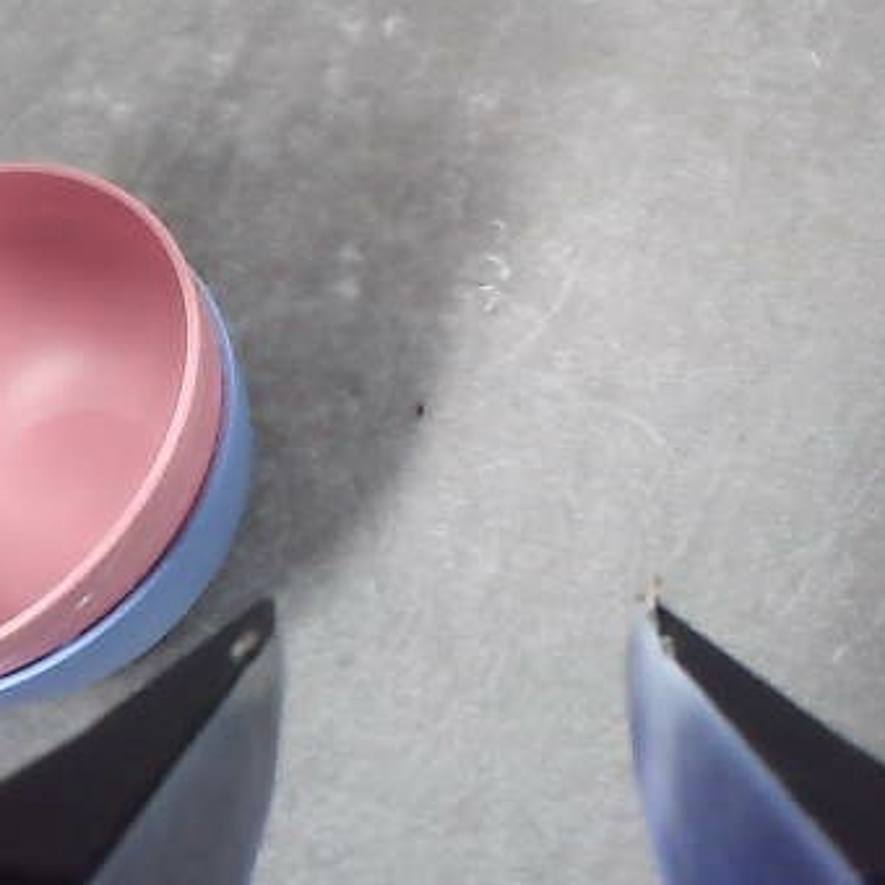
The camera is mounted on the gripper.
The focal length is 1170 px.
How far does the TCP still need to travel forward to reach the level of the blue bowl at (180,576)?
5.9 inches.

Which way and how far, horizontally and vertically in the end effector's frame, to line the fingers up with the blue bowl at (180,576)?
Left: 2.8 inches, down: 3.1 inches.

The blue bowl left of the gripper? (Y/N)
Y.

